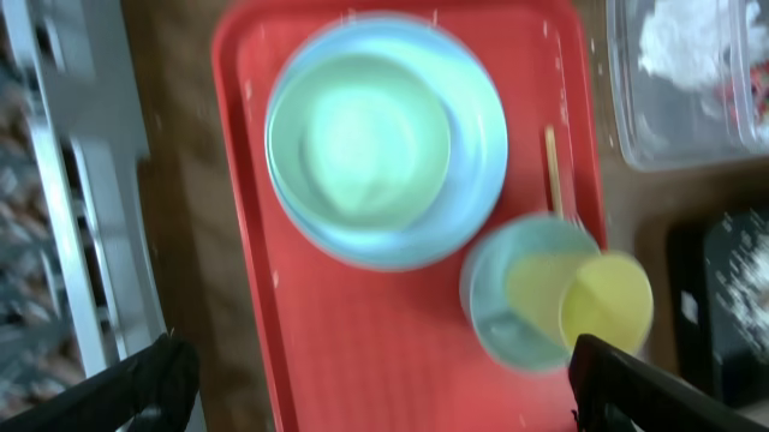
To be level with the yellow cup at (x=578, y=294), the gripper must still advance 5.5 inches.
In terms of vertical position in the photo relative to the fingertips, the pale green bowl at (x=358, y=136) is further up.
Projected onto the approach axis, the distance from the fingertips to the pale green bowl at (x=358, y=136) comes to 9.0 inches.
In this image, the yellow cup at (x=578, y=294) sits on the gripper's right.
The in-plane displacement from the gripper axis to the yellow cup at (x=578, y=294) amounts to 5.1 inches to the right and 3.5 inches down.
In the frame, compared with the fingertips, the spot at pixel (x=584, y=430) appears lower.
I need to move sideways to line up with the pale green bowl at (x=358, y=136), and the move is 0.8 inches to the left.
